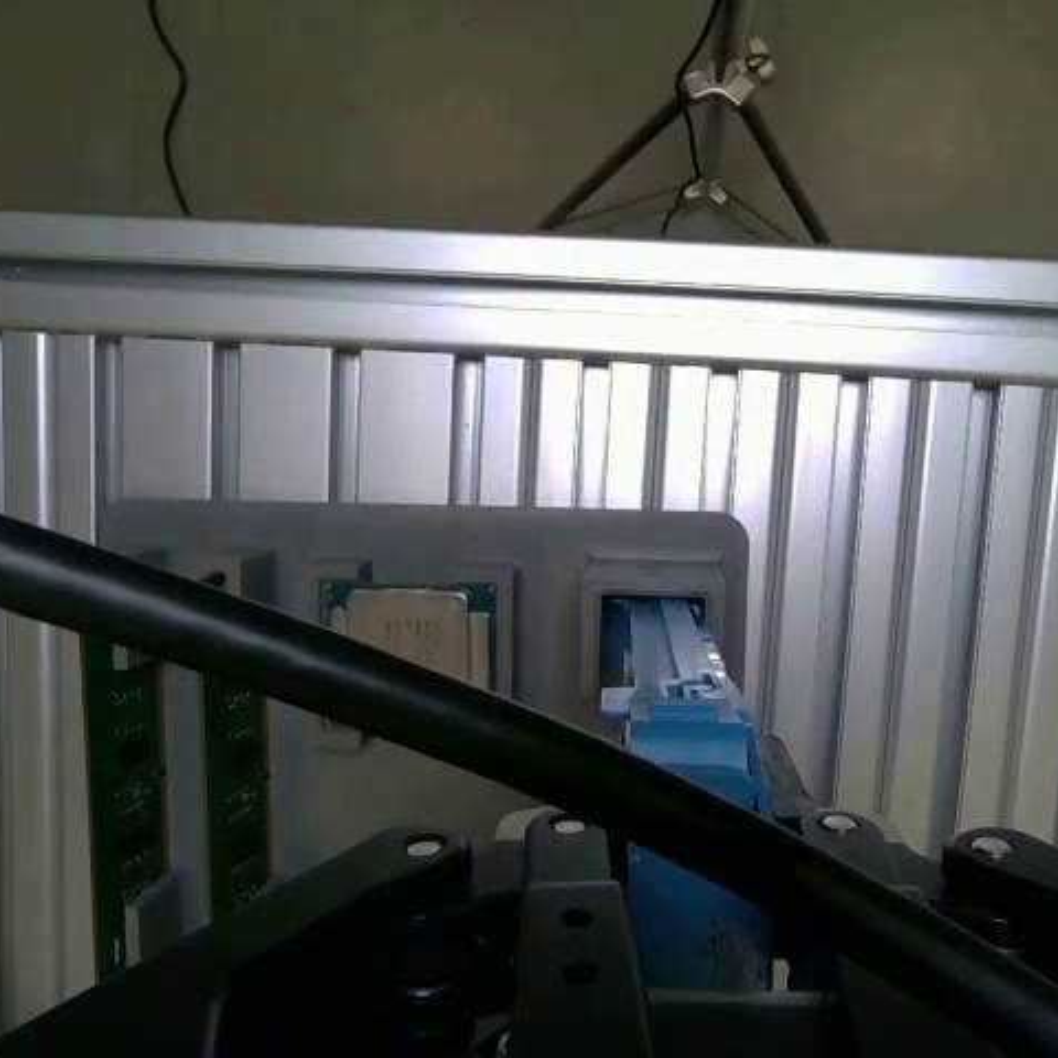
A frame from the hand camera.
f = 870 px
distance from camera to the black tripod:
71 cm
